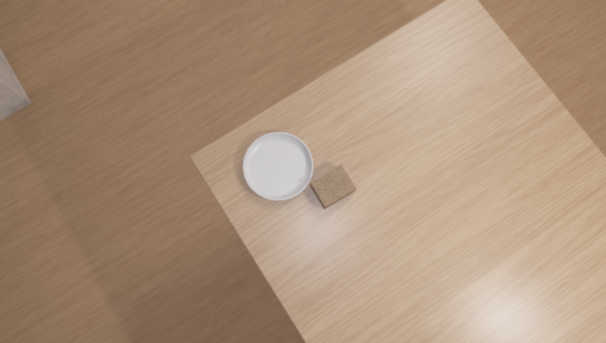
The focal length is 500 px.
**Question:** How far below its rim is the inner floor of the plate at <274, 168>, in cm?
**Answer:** 1.5 centimeters.

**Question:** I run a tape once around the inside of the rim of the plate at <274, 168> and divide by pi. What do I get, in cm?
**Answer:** 15.6 centimeters.

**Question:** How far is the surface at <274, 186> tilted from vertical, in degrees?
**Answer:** 90°.

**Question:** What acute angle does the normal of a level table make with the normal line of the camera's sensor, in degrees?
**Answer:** 13°.

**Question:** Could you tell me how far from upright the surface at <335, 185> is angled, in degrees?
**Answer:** 90°.

